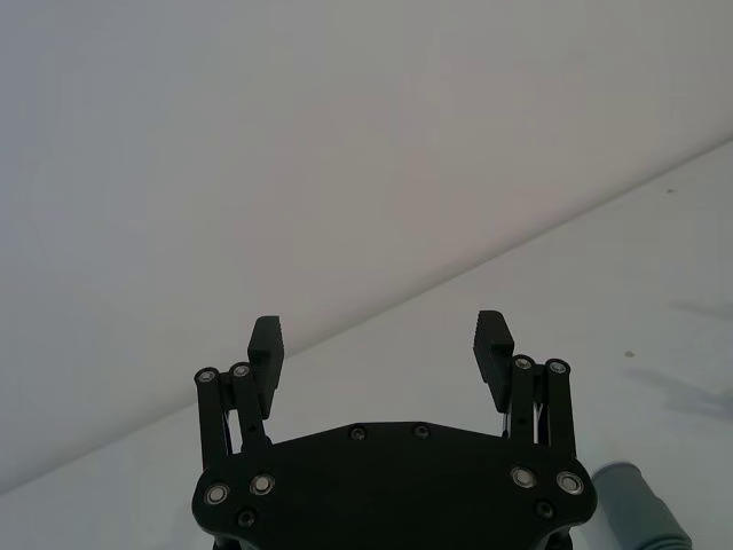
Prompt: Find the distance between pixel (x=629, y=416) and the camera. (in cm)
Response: Looks like 26.2 cm.

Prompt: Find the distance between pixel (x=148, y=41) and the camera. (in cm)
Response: Looks like 25.3 cm.

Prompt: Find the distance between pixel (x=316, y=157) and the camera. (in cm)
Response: Looks like 33.1 cm.

